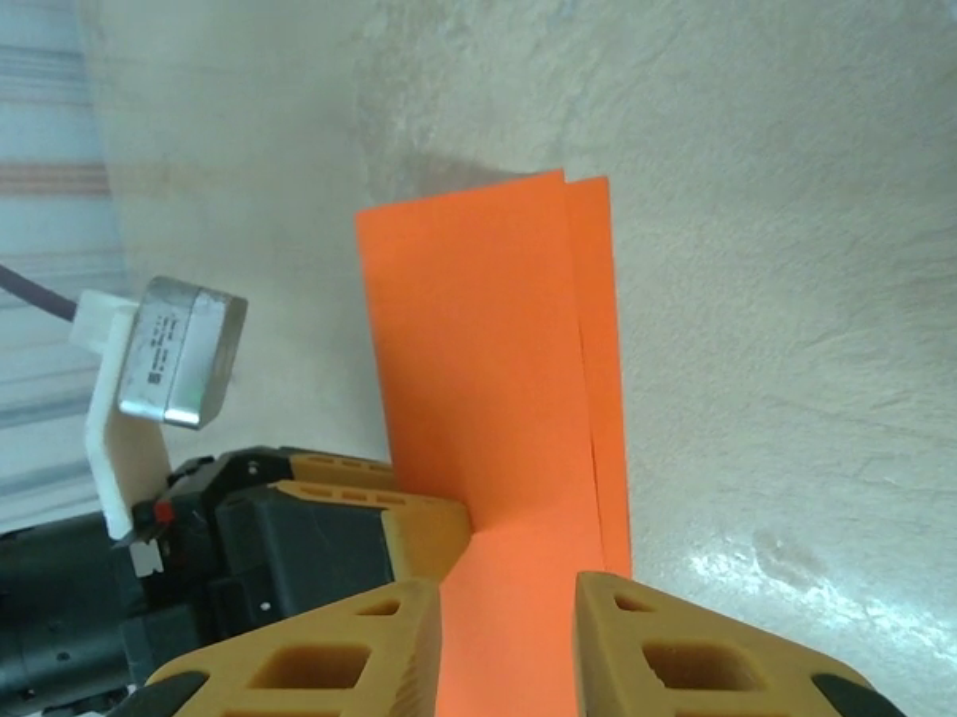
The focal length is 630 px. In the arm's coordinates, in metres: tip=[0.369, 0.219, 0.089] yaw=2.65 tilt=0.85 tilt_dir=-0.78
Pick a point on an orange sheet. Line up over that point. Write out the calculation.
Orange sheet: at (488, 279)
Where the gripper would land: (761, 468)
Error right in the image ≈ -0.087 m
Error up in the image ≈ 0.038 m
Image right, in the arm's axes = (cos(yaw), sin(yaw)) = (cos(2.65), sin(2.65)) = (-0.882, 0.472)
Image up, in the arm's axes = (-sin(yaw), cos(yaw)) = (-0.472, -0.882)
Move = error right · image right + error up · image up = -0.087 · (-0.882, 0.472) + 0.038 · (-0.472, -0.882) = (0.059, -0.075) m
Target = tip + move = (0.369, 0.219) + (0.059, -0.075) = (0.428, 0.144) m
Distance to move = √(0.059² + (-0.075)²) = 0.095 m
Lined up before the move (within 0.02 m)? 0.095 ≥ 0.02, so no
